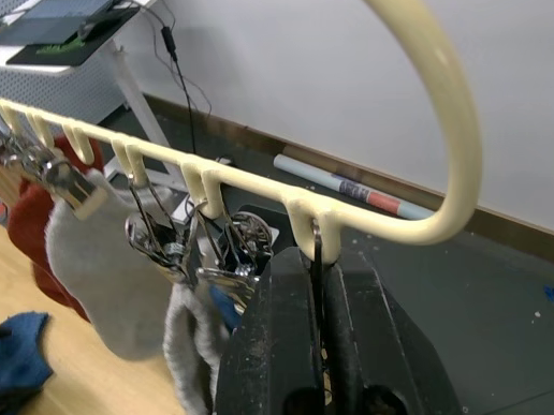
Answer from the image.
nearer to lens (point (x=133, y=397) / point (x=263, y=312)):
point (x=263, y=312)
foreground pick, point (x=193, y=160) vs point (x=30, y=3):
point (x=193, y=160)
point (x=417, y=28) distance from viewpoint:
6.4 centimetres
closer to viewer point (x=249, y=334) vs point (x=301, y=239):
point (x=249, y=334)
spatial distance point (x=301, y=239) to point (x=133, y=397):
35.1 centimetres
